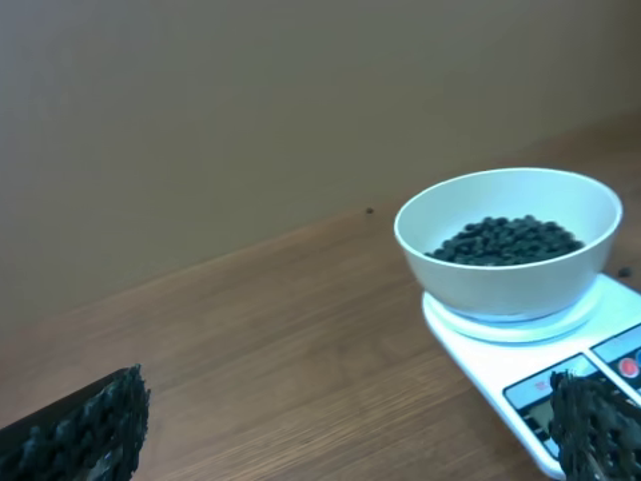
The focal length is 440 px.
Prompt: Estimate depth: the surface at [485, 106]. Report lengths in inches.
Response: I'd say 25.5 in.

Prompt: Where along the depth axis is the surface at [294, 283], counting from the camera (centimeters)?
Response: Somewhere near 51.6 cm.

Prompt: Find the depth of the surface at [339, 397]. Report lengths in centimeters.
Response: I'd say 34.4 cm.

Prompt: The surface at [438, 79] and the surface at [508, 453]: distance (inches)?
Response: Just about 20.1 in.

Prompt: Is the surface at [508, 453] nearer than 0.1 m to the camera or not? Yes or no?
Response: no

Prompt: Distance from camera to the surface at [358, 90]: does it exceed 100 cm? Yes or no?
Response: no

